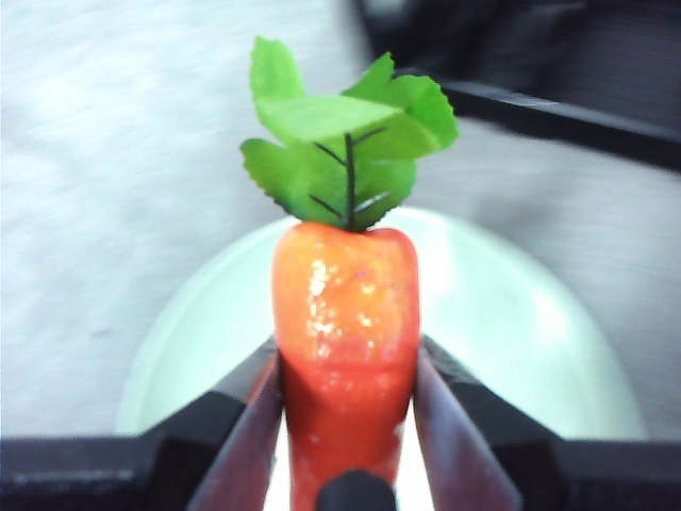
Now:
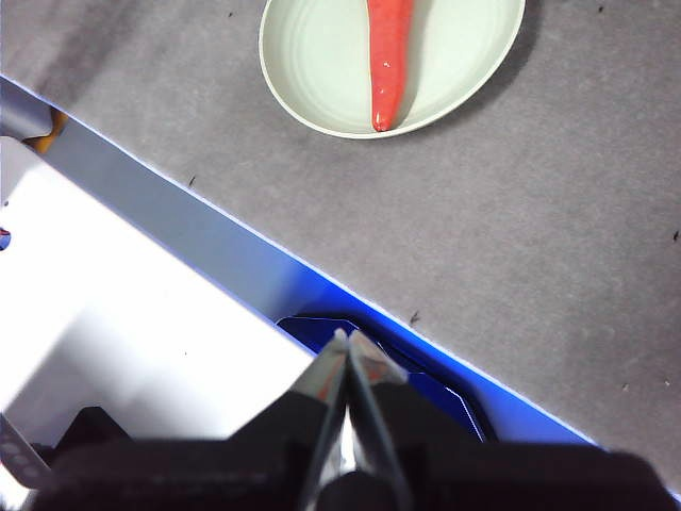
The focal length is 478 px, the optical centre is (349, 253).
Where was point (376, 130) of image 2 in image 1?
out of view
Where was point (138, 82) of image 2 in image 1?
out of view
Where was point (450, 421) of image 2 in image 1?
on the gripper
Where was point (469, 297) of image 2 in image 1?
out of view
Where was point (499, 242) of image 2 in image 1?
out of view
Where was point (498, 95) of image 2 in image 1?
out of view
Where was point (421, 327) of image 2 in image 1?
out of view
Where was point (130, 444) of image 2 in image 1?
on the gripper
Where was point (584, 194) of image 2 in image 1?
out of view
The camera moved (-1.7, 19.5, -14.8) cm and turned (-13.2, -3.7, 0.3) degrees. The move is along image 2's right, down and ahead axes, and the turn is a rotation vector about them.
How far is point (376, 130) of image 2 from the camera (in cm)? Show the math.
Match in image 1: out of view, so can't triangulate
Estimated depth ≈ 34.6 cm
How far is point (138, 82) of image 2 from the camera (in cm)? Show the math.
Match in image 1: out of view, so can't triangulate
Estimated depth ≈ 44.5 cm
